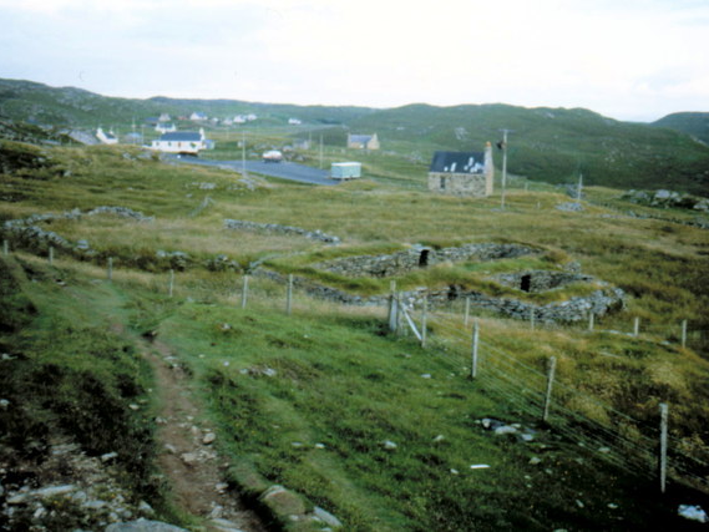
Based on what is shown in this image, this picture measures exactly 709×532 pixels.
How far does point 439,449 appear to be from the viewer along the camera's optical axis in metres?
12.4

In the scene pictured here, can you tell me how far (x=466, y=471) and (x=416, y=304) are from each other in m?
20.6

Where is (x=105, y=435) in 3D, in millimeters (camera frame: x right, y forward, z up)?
(-4626, 9836, -3150)

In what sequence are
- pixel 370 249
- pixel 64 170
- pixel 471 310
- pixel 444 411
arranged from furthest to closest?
1. pixel 64 170
2. pixel 370 249
3. pixel 471 310
4. pixel 444 411

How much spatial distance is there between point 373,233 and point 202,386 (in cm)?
4232

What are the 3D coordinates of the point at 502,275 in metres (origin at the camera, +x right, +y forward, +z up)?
(11.20, 38.97, -0.75)

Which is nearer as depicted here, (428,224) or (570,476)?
(570,476)

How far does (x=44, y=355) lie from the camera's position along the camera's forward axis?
42.8ft

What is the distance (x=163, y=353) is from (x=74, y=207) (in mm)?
45419

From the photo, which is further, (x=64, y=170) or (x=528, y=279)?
(x=64, y=170)

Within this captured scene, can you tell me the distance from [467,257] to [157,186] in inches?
2017

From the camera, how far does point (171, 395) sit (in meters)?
13.0

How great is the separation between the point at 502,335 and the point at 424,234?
106 feet

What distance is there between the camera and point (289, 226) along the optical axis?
54.5 meters

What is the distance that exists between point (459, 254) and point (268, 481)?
37.5 m

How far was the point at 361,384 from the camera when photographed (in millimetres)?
16141

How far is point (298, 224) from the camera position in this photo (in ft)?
188

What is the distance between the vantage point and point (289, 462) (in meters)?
10.4

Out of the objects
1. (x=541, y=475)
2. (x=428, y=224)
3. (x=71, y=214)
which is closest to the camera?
(x=541, y=475)

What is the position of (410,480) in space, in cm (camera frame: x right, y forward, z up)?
(116, 1073, -443)

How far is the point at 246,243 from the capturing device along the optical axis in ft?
146

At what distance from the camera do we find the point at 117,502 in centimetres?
778

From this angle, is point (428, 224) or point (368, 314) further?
point (428, 224)
